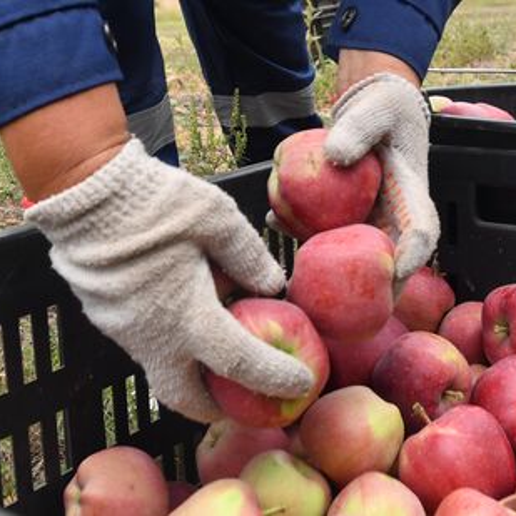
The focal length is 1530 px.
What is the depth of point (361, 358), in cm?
121.3
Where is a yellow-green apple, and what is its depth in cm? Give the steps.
Location: (283, 338)
Opposite edges: (252, 424), (291, 304)
Apparent size = √((291 - 252)² + (424 - 304)²) = 126 px
True size ≈ 8.6 cm
Depth = focal length · true size / apparent size = 1530 · 8.6 / 126 = 104.4 cm
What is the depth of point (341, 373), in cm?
119.8
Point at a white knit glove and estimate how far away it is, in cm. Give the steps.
Location: (166, 276)
Opposite edges: (86, 179), (279, 396)
Apparent size = √((279 - 86)² + (396 - 179)²) = 290 px
True size ≈ 19.3 cm
Depth = focal length · true size / apparent size = 1530 · 19.3 / 290 = 101.8 cm
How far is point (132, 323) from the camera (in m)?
1.011
